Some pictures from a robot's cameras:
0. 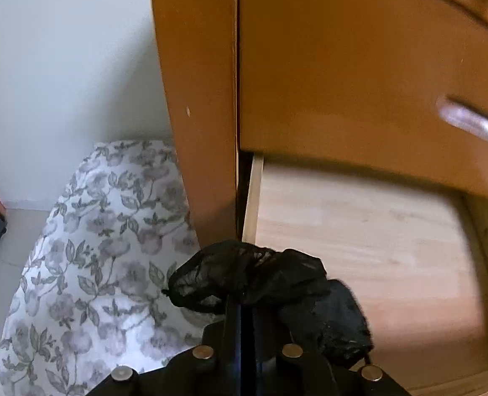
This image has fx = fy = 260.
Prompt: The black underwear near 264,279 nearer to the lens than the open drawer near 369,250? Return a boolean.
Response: True

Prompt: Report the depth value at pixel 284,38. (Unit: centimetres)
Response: 12.6 centimeters

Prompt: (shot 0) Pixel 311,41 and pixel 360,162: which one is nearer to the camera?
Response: Pixel 311,41

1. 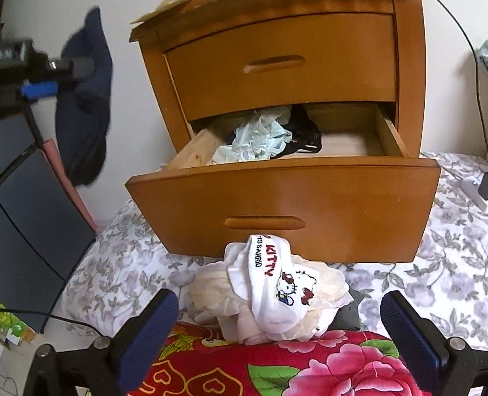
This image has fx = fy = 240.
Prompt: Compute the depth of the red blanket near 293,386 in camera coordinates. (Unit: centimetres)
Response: 14.9 centimeters

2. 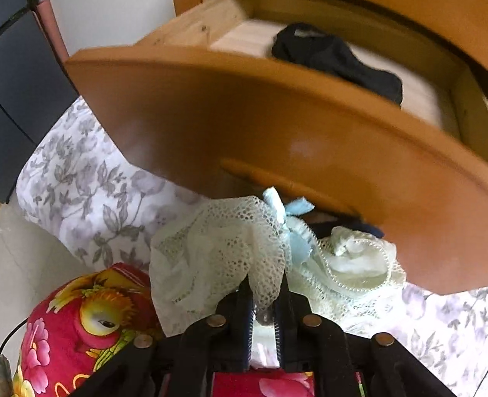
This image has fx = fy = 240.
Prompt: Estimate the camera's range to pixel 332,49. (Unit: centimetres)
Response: 20.9 centimeters

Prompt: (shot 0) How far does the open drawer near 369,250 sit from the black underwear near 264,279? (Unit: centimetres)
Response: 19.3 centimeters

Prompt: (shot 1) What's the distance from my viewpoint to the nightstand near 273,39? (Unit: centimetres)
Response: 31.6 centimeters

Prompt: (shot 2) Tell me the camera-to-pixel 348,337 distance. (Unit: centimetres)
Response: 6.8 centimeters

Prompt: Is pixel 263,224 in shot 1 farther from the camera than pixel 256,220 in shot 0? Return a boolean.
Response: True

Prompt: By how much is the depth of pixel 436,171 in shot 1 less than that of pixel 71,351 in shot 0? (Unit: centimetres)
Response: 13.1 centimeters

